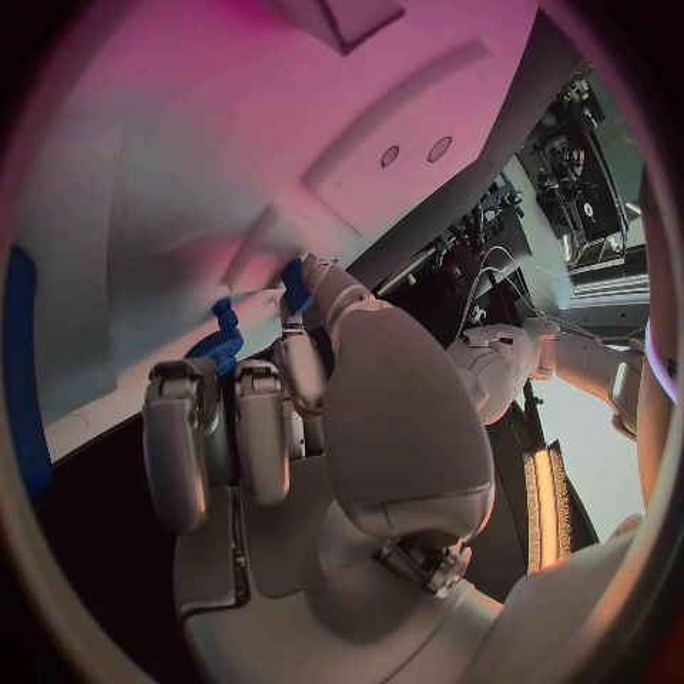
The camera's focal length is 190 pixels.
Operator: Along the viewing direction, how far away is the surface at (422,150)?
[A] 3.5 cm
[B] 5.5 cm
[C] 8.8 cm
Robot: C
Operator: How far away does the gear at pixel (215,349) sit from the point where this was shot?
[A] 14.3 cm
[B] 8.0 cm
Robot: A
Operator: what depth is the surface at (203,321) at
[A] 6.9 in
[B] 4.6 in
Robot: B
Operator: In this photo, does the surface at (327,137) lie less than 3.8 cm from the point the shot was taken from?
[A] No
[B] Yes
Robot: A
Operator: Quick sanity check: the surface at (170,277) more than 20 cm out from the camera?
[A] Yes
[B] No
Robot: B
